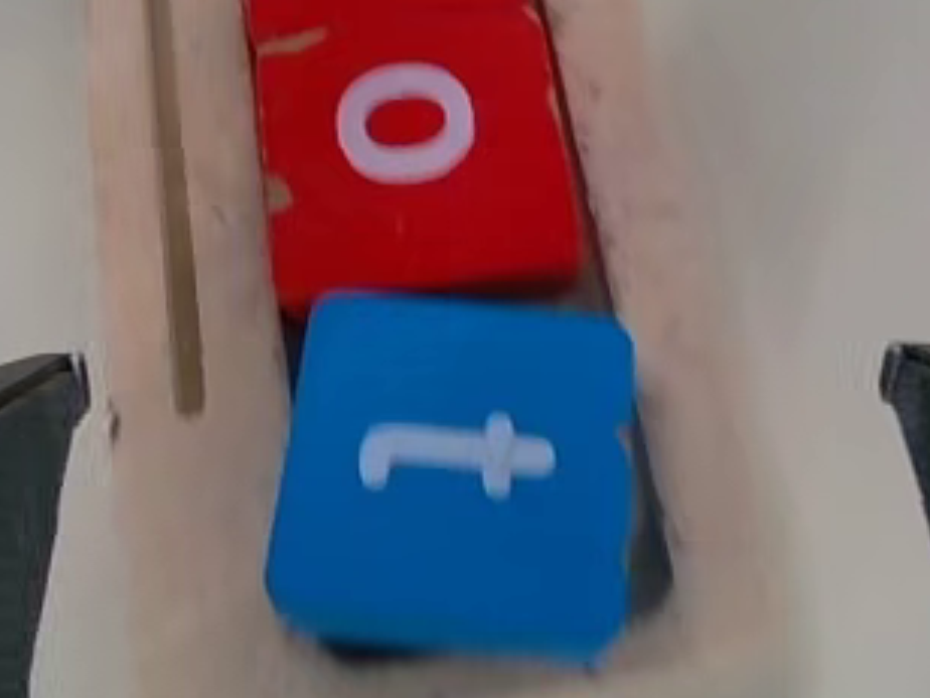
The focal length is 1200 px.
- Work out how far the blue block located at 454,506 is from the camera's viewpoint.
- Roughly 9.7 centimetres
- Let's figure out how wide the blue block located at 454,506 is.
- Roughly 2.9 centimetres
